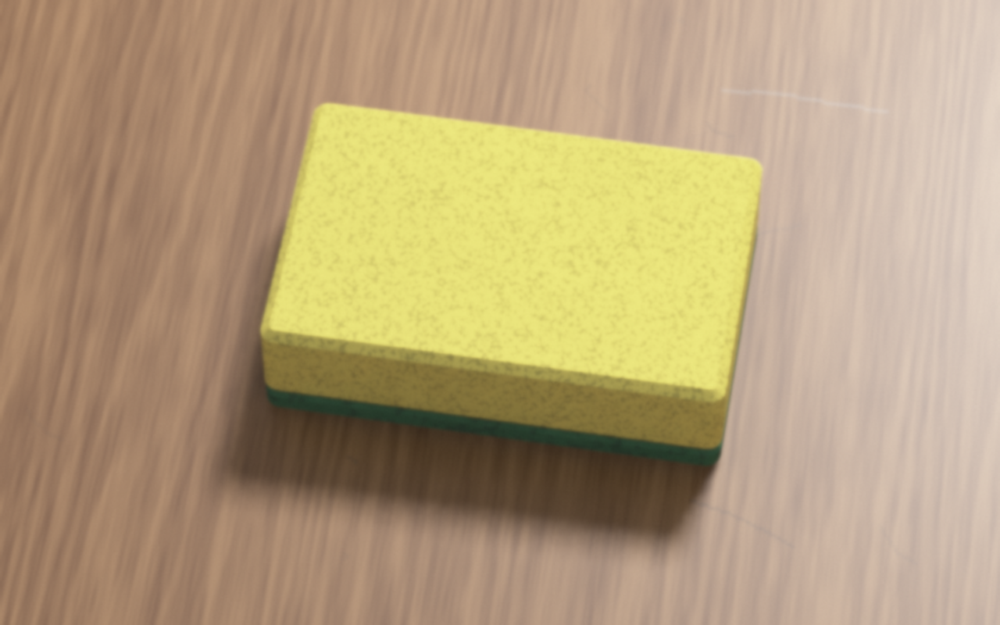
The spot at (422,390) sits 90.9cm from the camera.
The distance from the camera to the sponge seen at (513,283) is 91.0cm.
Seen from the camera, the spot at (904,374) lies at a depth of 93.0cm.
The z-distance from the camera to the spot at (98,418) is 92.5cm.
